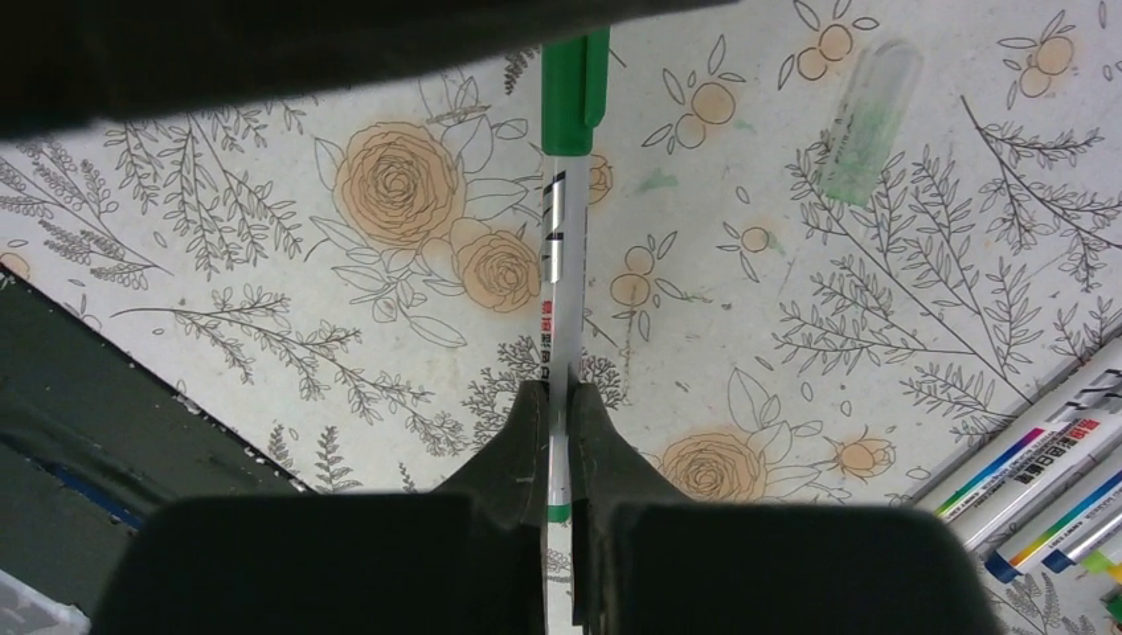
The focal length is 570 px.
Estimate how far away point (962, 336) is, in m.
0.186
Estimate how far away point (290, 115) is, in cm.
17.2
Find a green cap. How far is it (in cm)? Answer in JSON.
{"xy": [574, 58], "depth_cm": 10.9}
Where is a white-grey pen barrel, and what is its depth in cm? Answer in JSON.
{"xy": [566, 184], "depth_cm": 11.9}
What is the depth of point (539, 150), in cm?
17.2
